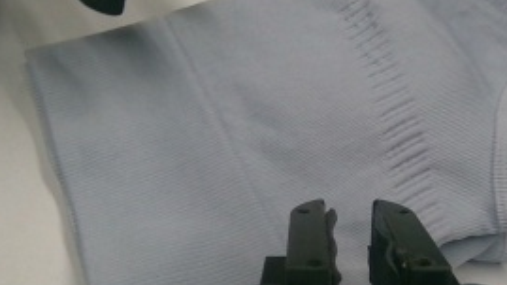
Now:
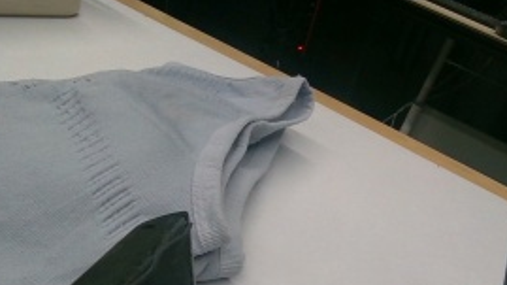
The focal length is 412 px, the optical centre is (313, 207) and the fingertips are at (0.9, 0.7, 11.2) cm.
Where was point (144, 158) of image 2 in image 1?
[442, 96]
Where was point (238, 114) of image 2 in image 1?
out of view
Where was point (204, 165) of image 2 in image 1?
out of view
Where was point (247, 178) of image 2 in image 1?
out of view
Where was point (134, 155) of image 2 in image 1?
[431, 91]
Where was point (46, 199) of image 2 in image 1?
[334, 131]
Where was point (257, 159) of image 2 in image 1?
out of view
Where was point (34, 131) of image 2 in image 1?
[324, 45]
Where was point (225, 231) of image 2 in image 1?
out of view
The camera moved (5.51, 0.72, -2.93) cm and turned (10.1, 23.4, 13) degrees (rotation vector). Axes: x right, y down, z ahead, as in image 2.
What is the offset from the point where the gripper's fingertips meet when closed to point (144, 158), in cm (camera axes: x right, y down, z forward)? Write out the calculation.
Match in image 1: (442, 96)
Lens distortion: small
Without the rotation = (442, 96) rotated by (-10.1, -23.4, -13) degrees = (251, 168)
Shift in x = 251 - 144 = 107 px
Pixels from centre = 251 - 313 = -62 px
Depth = (focal length * move right - pixels from centre * move ahead) / shift = (412 * 5.51 - (-62) * (-2.93)) / 107 = (2270.12 - 181.66) / 107 = 2088.46 / 107 = 19.5 cm
Right of the camera = (x - centre x) * depth / focal length = (144 - 313) * 19.5 / 412 = -8.0 cm
Down from the camera = (y - centre y) * depth / focal length = (158 - 207) * 19.5 / 412 = -2.3 cm
From the fingertips = (right, down, depth) - fingertips = (-8.0, -2.3, 19.5) - (0.9, 0.7, 11.2) = (-8.9, -3.0, 8.3) cm
Would the fingertips close on that exact spot? no
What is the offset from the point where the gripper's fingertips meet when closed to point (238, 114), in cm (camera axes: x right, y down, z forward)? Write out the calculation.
Match in image 1: out of view, so can't triangulate
Depth ~ 28.8 cm
Right of the camera = (x - centre x) * depth / focal length = (238 - 313) * 28.8 / 412 = -5.2 cm
Down from the camera = (y - centre y) * depth / focal length = (114 - 207) * 28.8 / 412 = -6.5 cm
From the fingertips = (right, down, depth) - fingertips = (-5.2, -6.5, 28.8) - (0.9, 0.7, 11.2) = (-6.1, -7.2, 17.6) cm
Would the fingertips close on that exact spot? no
